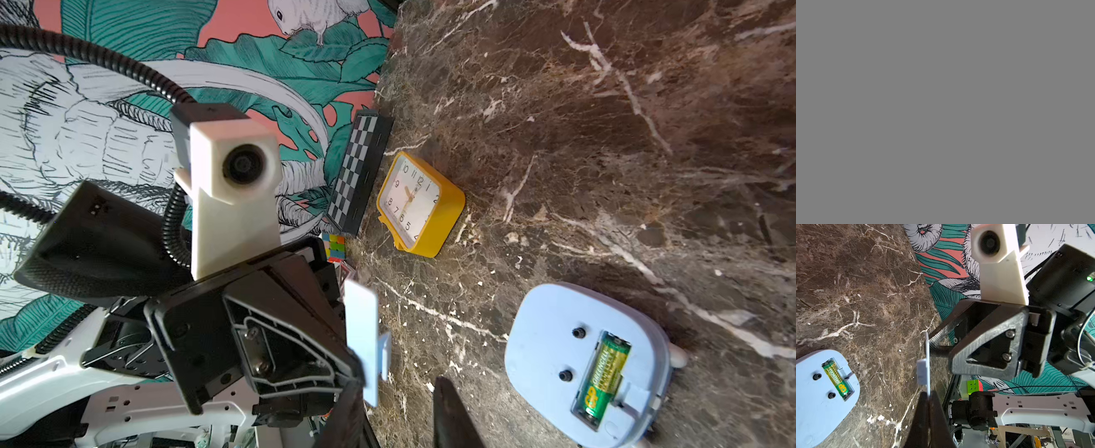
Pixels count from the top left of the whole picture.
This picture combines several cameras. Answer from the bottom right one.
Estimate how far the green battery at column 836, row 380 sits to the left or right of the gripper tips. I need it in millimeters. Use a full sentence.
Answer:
The side-to-side move that centers the gripper on the green battery at column 836, row 380 is 125 millimeters left.
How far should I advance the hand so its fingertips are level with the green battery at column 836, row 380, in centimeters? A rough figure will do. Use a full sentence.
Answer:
Along the gripper's pointing direction, the green battery at column 836, row 380 lies ahead of the fingertips by 7 centimeters.
